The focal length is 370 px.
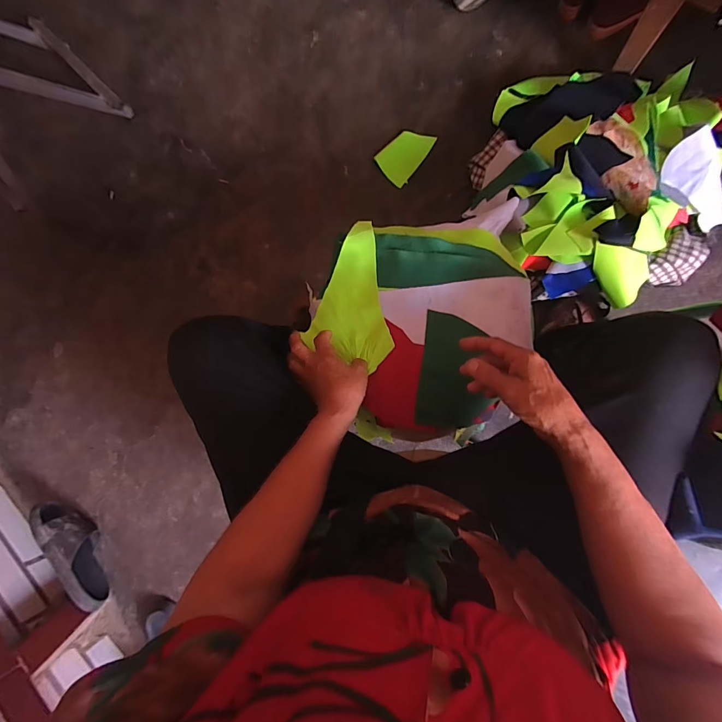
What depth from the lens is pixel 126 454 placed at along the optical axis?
96.0cm

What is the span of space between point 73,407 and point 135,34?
1.06 metres

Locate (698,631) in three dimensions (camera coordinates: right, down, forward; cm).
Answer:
(25.1, 20.1, 27.1)

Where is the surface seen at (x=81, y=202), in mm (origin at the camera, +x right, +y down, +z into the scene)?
(-778, -439, 1015)

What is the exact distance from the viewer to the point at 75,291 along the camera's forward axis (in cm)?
102.4

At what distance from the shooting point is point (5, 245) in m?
1.07

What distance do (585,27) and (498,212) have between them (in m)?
0.71

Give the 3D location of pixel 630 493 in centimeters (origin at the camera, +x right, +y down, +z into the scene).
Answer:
(22.9, 11.2, 31.0)

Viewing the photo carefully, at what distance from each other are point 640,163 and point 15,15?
1.75 meters

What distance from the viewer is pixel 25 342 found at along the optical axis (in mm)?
1030

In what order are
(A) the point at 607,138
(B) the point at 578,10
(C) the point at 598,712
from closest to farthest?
(C) the point at 598,712 → (A) the point at 607,138 → (B) the point at 578,10

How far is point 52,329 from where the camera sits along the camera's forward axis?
102.2 cm

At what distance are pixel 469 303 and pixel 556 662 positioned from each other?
1.328 feet

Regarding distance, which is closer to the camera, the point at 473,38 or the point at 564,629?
the point at 564,629

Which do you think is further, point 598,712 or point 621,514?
point 621,514

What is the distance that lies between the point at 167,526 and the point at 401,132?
1.16 metres

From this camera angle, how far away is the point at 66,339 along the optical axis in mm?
1004

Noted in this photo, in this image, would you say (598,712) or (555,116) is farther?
(555,116)

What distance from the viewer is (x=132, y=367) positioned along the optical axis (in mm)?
968

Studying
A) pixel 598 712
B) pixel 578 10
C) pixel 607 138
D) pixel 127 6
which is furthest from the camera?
pixel 127 6

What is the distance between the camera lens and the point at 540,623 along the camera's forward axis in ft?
0.97

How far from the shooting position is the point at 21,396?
1.01 m

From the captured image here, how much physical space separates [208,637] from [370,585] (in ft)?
0.38
